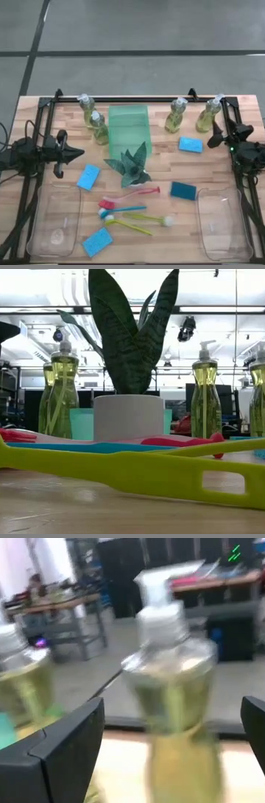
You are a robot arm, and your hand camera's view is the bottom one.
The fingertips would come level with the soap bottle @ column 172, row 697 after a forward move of 4 cm.
